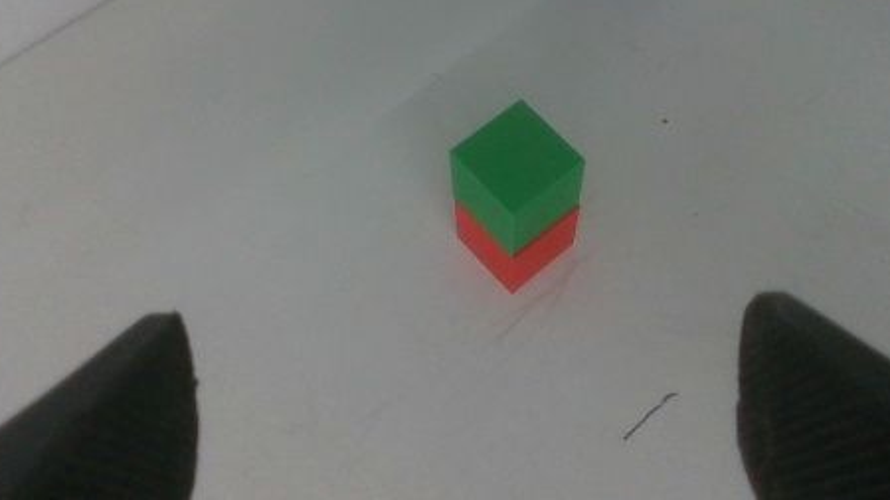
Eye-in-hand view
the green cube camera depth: 17.1 inches.
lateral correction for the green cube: Right.
